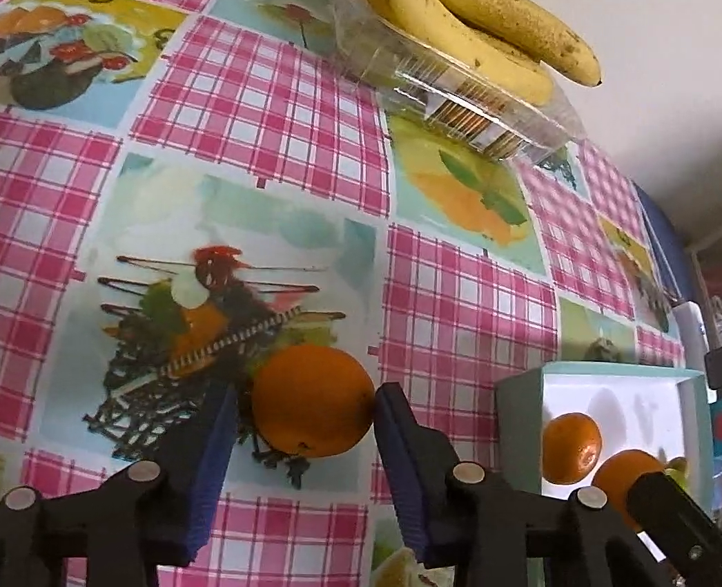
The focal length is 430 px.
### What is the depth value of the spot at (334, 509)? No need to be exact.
It's 143 millimeters away.

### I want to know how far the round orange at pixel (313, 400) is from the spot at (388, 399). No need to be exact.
It's about 23 millimeters.

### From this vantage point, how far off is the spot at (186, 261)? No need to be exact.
Close to 148 millimeters.

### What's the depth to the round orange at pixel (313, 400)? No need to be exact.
120 millimeters or so.

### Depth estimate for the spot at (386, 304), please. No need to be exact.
Looks like 187 millimeters.

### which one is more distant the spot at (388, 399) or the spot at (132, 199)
The spot at (132, 199).

